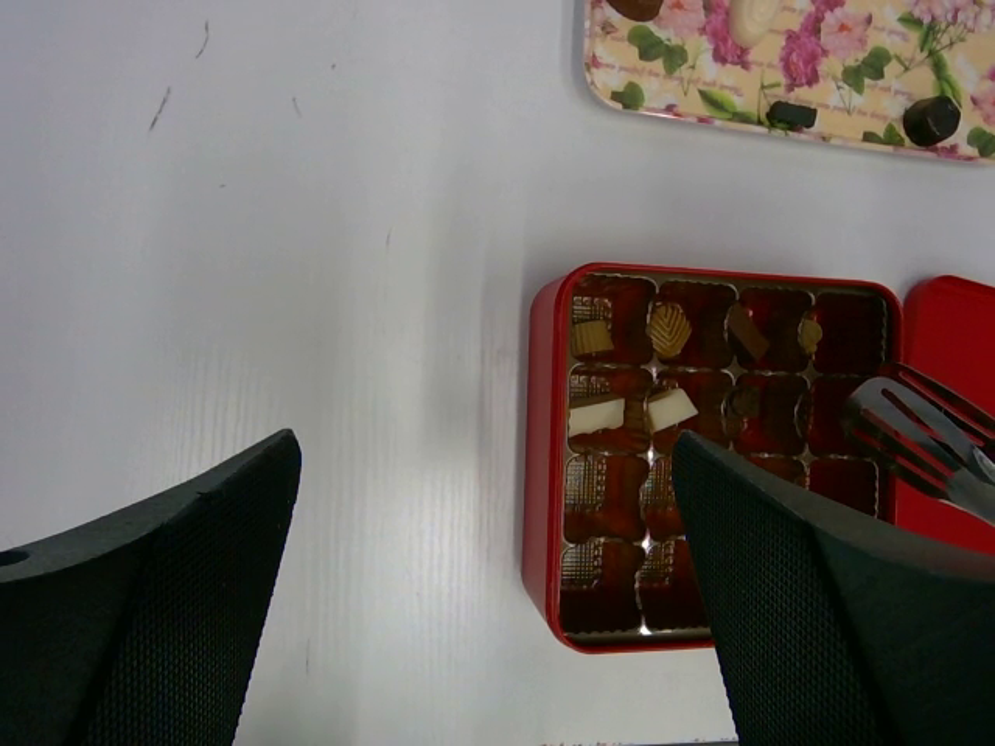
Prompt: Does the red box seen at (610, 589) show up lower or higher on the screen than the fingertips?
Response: lower

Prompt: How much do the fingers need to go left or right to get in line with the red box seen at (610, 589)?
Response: right by 0.062 m

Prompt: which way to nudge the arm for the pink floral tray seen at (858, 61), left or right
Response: right

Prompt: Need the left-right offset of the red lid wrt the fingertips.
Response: right by 0.285 m

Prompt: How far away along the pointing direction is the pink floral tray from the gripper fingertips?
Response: about 0.294 m

